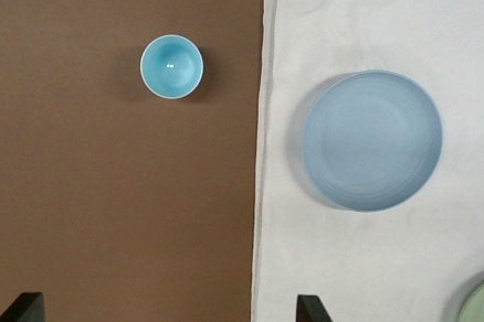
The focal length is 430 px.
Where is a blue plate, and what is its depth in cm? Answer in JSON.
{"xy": [371, 137], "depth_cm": 60.6}
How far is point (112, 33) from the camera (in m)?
0.59
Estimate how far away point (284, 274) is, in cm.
64.7
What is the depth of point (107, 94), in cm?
60.7
